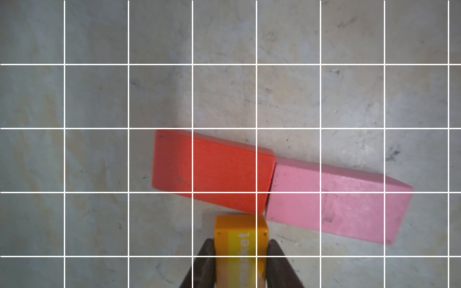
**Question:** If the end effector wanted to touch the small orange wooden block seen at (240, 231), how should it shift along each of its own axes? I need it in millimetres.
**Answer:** right 3 millimetres, up 19 millimetres, back 8 millimetres

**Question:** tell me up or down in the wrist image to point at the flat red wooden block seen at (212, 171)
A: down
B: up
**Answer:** B

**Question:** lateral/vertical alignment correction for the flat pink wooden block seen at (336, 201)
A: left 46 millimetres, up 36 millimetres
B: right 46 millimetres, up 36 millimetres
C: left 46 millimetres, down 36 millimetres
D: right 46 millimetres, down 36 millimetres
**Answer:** B

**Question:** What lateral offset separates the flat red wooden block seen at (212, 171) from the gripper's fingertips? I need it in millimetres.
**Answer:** left 11 millimetres

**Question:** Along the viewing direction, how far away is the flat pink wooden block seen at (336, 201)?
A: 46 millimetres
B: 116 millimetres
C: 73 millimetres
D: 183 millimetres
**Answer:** C

